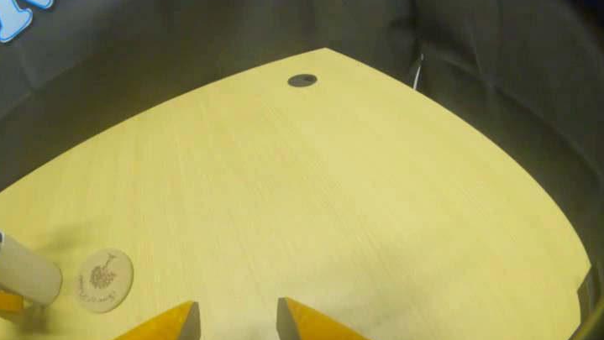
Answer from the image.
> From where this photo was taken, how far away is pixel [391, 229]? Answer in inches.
9.2 inches
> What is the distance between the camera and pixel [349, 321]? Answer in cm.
17.9 centimetres
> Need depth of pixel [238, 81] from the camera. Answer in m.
0.494 metres
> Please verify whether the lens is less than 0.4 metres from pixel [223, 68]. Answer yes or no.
No
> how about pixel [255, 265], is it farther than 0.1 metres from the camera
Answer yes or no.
Yes
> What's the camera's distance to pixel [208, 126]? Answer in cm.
39.8 centimetres
